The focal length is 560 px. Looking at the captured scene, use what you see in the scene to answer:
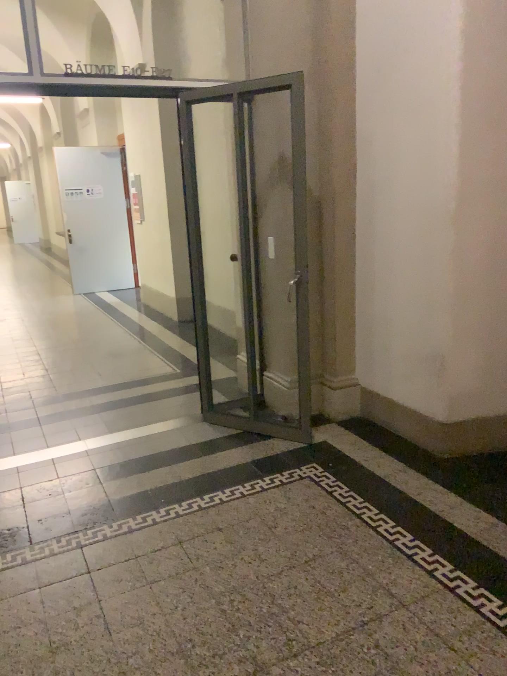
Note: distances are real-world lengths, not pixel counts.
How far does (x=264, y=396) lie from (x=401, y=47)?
2.38 metres

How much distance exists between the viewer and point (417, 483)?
2.93 metres

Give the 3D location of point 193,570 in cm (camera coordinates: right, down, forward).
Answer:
(-25, 100, 234)

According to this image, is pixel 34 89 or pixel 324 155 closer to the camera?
pixel 34 89

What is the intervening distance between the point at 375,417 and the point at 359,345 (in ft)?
1.58

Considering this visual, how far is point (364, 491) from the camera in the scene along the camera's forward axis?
2881 mm

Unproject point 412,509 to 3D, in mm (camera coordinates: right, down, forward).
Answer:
(764, 858, 2688)

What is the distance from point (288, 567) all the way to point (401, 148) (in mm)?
2266

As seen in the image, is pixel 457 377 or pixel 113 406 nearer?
pixel 457 377

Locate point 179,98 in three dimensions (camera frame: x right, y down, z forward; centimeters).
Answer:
(-44, -140, 337)

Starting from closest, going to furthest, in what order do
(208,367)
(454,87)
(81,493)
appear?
(454,87) → (81,493) → (208,367)

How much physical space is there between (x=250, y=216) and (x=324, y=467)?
1777 millimetres

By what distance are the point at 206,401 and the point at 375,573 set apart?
6.36ft

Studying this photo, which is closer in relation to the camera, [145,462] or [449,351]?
[449,351]

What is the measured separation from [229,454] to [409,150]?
6.62 feet

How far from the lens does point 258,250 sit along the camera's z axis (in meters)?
3.93

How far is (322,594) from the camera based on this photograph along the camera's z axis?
85.3 inches

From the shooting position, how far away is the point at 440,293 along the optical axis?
3035 millimetres

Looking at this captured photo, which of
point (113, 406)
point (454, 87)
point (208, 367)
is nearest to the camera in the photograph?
point (454, 87)

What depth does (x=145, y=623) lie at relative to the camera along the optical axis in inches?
81.1

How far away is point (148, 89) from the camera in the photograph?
3361 millimetres

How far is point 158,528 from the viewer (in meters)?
2.64

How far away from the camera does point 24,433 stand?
376 centimetres
